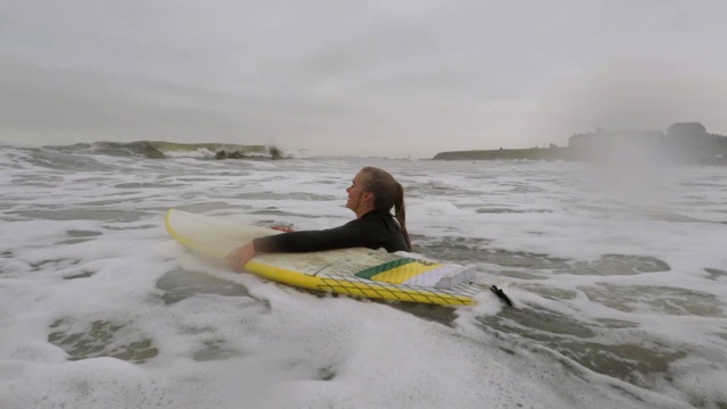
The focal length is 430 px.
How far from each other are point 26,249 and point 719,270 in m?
6.14

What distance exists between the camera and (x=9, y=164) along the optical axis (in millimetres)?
14430

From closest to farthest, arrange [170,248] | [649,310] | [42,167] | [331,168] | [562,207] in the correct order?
[649,310] < [170,248] < [562,207] < [42,167] < [331,168]

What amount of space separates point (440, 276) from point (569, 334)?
807 millimetres

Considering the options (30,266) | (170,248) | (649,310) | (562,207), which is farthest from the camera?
(562,207)

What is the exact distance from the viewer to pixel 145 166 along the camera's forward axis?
59.8ft

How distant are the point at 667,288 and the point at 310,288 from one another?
2646 mm

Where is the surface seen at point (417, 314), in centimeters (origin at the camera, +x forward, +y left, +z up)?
(247, -31, -63)

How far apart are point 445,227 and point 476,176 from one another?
1420 centimetres

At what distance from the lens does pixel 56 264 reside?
3539mm

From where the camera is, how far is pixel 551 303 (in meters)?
2.80

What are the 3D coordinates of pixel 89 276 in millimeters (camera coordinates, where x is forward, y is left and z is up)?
(3225, 2041, -537)

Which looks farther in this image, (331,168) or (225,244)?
(331,168)

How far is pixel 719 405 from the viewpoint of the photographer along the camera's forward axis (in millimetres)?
1697

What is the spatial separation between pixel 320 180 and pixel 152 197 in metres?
6.40

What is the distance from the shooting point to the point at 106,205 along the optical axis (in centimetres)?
709

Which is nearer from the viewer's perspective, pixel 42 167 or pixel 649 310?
pixel 649 310

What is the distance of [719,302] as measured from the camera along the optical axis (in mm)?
2908

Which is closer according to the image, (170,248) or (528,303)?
(528,303)

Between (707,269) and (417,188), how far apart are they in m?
8.68

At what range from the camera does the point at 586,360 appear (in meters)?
2.01

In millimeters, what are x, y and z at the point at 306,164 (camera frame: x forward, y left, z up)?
(29875, 3953, 2779)

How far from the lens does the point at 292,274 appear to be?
291cm
